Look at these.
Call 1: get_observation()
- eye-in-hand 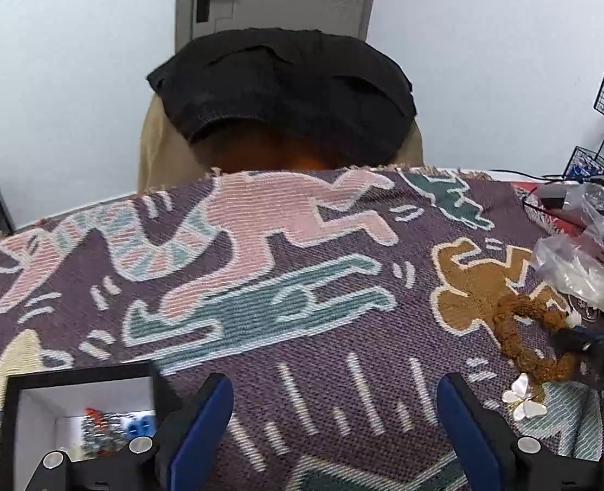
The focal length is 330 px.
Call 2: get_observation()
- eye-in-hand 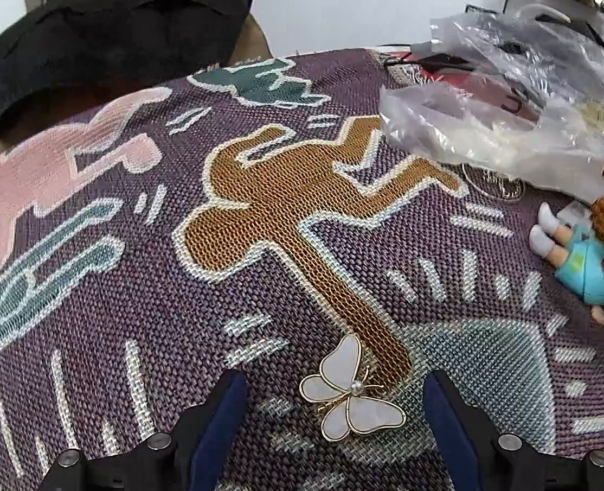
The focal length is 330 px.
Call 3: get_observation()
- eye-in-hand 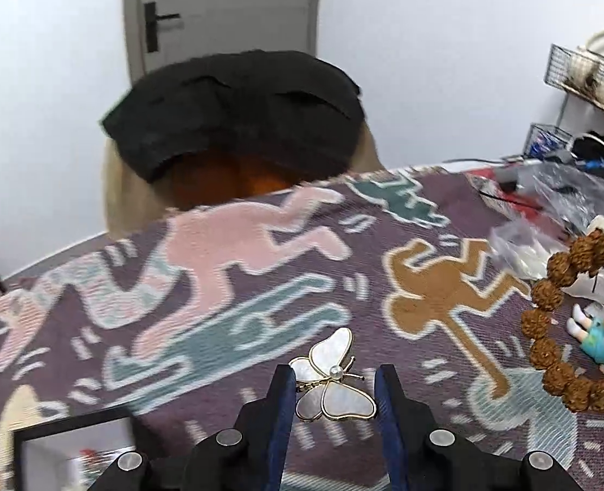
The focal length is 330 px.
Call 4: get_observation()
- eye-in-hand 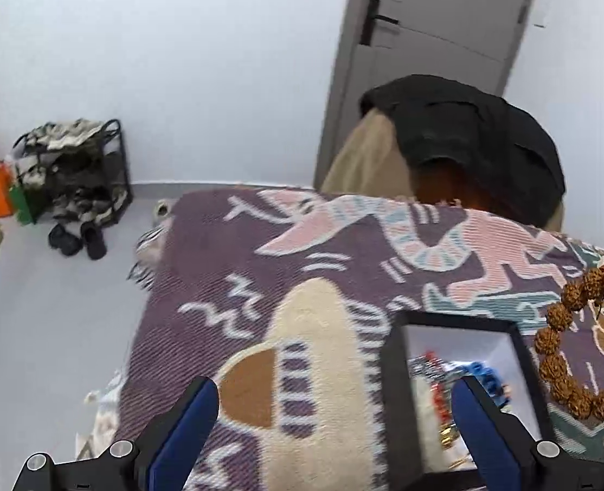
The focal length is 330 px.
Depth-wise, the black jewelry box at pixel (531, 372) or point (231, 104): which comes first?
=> black jewelry box at pixel (531, 372)
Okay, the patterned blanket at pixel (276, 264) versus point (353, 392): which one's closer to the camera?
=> point (353, 392)
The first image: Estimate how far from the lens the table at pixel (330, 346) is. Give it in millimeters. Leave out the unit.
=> 229
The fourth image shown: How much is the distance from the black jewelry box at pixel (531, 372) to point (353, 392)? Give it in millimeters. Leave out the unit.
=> 135
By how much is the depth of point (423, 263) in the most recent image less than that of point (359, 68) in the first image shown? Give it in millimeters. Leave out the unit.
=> 183
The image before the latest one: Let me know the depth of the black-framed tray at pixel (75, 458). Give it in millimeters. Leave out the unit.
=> 169
